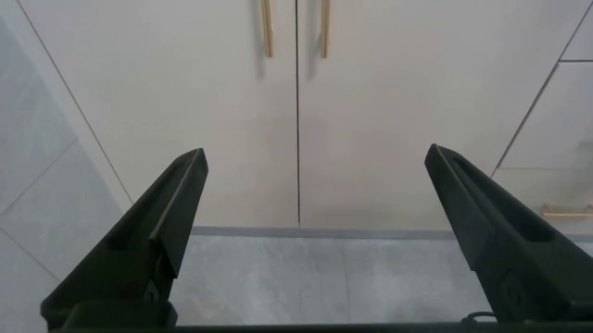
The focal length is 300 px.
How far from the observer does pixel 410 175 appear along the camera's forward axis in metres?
0.628

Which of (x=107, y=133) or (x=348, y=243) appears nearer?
(x=107, y=133)

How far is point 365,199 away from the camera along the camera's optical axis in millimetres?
679

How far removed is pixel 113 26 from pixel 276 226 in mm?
518

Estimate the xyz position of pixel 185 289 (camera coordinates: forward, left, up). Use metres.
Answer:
(0.742, 0.272, -0.300)

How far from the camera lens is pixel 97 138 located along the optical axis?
1.860 feet

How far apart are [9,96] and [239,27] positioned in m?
0.365

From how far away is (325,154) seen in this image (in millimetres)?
594

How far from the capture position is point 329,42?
44.8 cm

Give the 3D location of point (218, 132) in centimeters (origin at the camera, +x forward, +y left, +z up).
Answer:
(55.9, 14.3, 7.0)

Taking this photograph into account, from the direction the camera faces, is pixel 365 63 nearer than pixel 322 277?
Yes

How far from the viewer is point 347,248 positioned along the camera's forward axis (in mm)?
824

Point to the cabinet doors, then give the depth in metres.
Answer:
(296, 120), 0.544 metres

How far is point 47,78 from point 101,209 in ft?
0.945

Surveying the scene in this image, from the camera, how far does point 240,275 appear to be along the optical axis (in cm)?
77.2

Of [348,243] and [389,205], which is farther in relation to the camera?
[348,243]

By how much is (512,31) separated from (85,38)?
64.0 cm

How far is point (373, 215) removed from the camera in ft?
2.357
